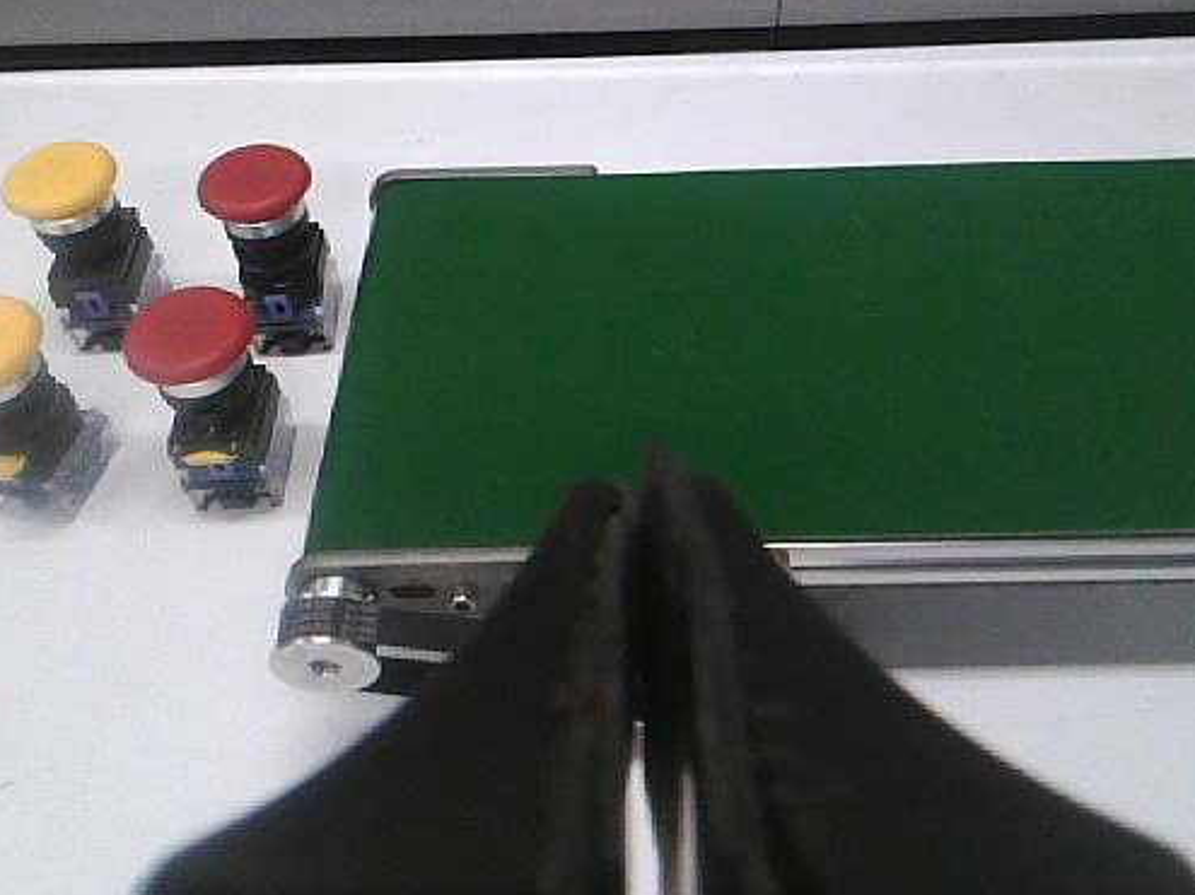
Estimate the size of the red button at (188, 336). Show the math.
Physical span ≈ 3.8 cm
Endpoints: (126, 336), (252, 336)
Span in pixels = 252 − 126 = 126 px
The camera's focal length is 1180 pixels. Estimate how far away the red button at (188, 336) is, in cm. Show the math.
Distance = focal length × physical span / span in pixels = 1180 × 3.8 / 126 = 35.6 cm
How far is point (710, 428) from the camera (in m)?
0.338
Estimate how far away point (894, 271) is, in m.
0.380
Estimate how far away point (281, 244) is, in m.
0.419
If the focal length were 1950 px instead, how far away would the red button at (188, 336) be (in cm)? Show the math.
Distance = focal length × physical span / span in pixels = 1950 × 3.8 / 126 = 58.8 cm
